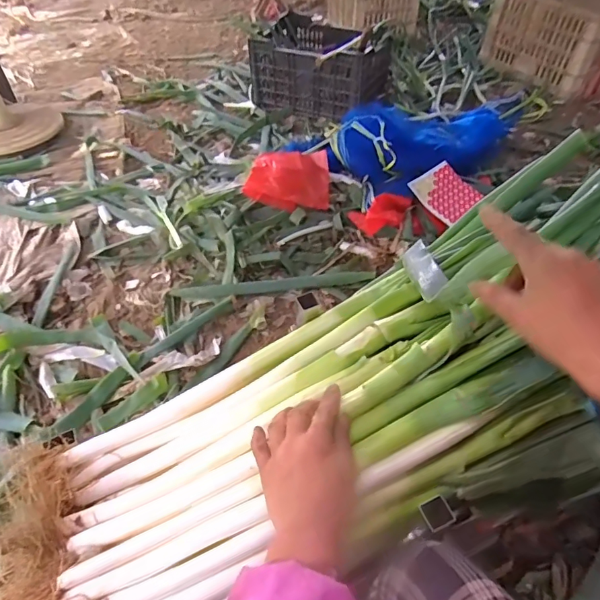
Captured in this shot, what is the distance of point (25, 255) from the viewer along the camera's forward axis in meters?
1.218

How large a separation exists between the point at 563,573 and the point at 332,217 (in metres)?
0.944

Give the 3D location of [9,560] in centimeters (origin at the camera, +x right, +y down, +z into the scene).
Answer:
(-28.3, 25.4, 44.4)

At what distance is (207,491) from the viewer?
520 mm

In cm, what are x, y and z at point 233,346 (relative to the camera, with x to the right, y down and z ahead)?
(-15.3, 10.7, 104.5)

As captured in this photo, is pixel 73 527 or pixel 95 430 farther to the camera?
pixel 95 430

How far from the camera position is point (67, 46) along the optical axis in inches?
89.79

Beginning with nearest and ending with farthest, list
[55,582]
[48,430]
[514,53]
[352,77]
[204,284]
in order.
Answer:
[55,582] < [48,430] < [204,284] < [352,77] < [514,53]

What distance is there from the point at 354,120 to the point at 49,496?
1.257m

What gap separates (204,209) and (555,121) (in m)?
1.305

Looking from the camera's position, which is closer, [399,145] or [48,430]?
[48,430]

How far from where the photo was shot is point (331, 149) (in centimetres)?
139.7

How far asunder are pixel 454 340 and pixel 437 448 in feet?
0.346

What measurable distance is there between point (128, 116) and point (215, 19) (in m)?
1.181

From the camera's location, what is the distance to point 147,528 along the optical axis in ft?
1.608

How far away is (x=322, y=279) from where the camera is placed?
3.836 feet

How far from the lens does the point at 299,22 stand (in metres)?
1.789

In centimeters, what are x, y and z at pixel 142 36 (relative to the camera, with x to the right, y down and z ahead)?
(-81.8, -137.2, 237.5)

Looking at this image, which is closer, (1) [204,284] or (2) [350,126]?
(1) [204,284]

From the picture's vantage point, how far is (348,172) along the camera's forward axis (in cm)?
140.5

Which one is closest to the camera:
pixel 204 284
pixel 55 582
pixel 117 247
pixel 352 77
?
pixel 55 582

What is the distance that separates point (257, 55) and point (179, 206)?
73.2 centimetres

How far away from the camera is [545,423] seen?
42.9 centimetres
